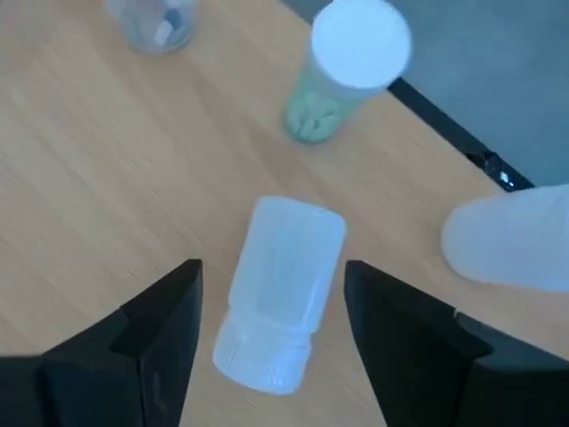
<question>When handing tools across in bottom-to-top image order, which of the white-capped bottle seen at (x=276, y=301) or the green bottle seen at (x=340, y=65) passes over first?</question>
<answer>the white-capped bottle</answer>
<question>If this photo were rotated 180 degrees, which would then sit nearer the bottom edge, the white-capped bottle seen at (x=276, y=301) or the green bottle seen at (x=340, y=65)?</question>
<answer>the green bottle</answer>
